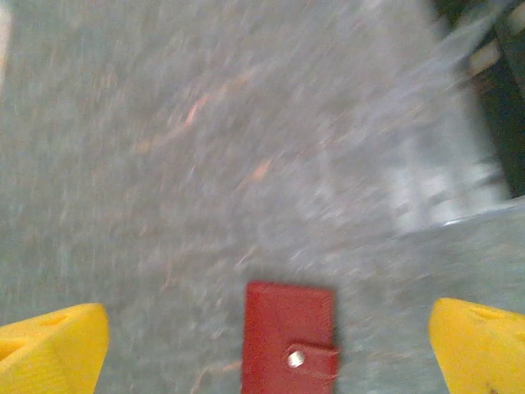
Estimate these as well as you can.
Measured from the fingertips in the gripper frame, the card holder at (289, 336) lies 0.7 inches right, 5.6 inches down and 4.4 inches forward.
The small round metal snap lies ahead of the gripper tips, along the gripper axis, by 4.0 inches.
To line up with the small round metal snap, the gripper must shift right.
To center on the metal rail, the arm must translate right.
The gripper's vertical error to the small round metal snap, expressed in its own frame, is 6.1 inches down.
